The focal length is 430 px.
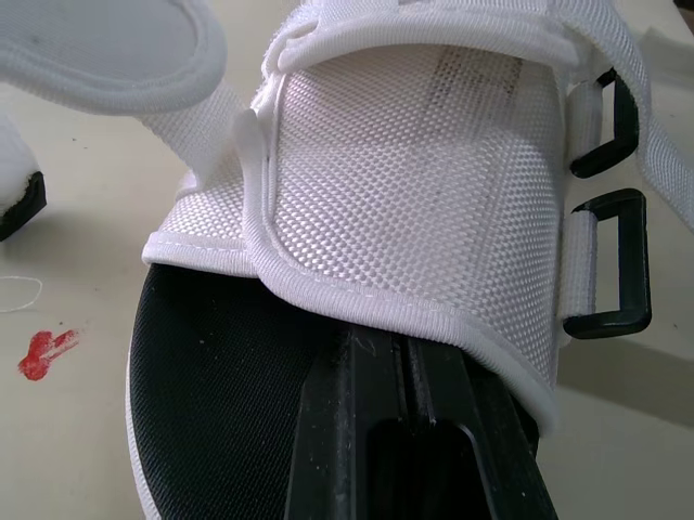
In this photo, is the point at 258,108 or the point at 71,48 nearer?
the point at 71,48

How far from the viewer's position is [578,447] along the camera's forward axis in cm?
9.9

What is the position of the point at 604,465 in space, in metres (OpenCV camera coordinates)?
(0.059, 0.047, 0.097)

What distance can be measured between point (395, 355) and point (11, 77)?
6.9cm

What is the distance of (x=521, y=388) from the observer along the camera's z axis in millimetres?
71

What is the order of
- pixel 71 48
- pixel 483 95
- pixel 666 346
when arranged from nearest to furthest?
pixel 71 48 → pixel 483 95 → pixel 666 346

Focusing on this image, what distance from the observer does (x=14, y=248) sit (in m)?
0.127

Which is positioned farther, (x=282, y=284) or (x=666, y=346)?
(x=666, y=346)

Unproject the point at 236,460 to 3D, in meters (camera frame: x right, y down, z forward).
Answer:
(-0.022, 0.039, 0.082)

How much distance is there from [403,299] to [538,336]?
0.096 feet

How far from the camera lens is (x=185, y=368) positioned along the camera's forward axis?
93mm

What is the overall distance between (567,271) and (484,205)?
3.0 centimetres

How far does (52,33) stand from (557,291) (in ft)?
0.339

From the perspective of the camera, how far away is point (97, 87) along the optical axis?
67mm

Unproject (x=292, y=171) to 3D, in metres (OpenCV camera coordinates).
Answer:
(-0.012, -0.018, 0.089)

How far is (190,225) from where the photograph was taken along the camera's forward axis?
0.314 feet

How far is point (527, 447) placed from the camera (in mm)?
58

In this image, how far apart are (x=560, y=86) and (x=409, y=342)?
76 mm

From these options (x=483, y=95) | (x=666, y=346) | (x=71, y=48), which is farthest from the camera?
(x=666, y=346)

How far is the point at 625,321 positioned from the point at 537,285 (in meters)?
0.025

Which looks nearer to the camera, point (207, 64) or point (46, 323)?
point (207, 64)

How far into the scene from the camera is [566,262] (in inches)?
3.76

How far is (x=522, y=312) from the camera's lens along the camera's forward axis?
7.6 cm
